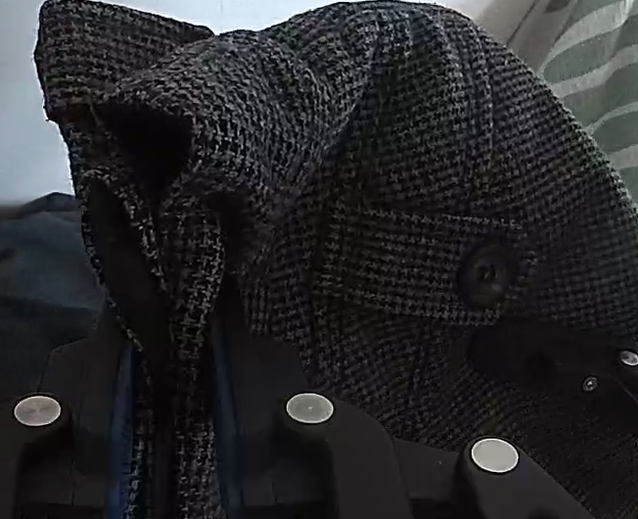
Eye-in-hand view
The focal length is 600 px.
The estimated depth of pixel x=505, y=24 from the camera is 0.462m.
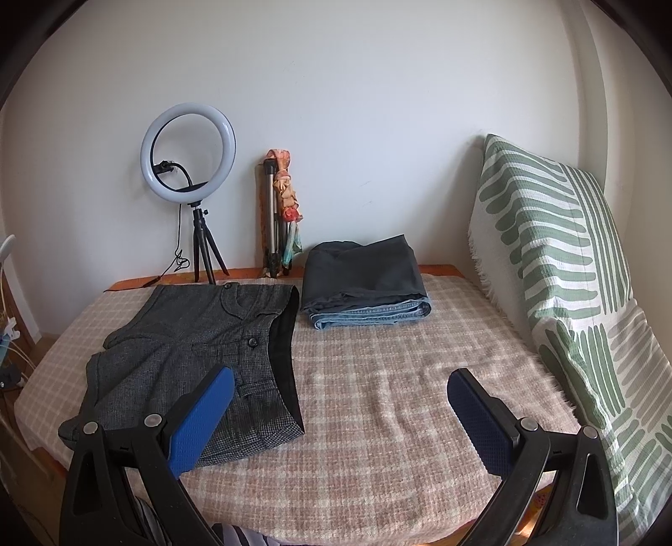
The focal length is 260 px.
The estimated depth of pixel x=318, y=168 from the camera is 0.580m.
